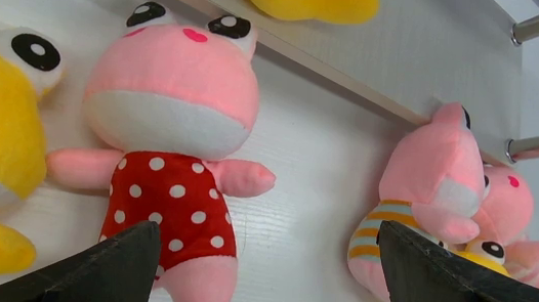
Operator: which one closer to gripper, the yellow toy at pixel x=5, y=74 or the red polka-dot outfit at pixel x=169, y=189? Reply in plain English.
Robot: Nearer: the red polka-dot outfit
